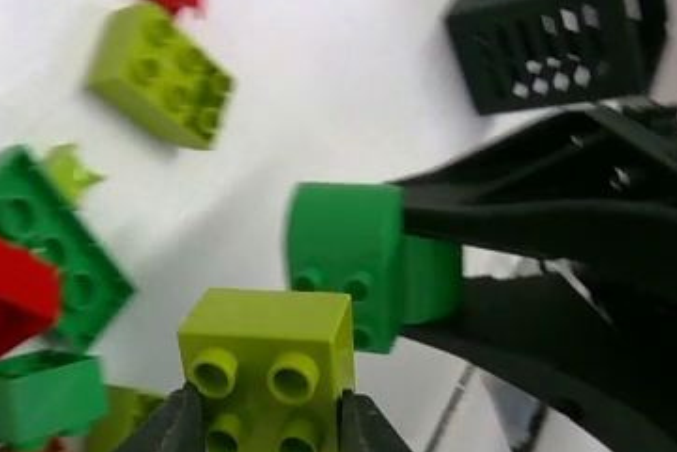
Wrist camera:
If this photo were rotated 180 degrees, would the green brick seen at 25,400 end up right of centre? Return JSON. Answer: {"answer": "yes"}
To switch this shot from landscape to portrait, suppose you rotate it a quarter turn to the right, clockwise. Would the green lego seen at 267,355 then sit above or below the green brick seen at 25,400? Return JSON. Answer: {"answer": "below"}
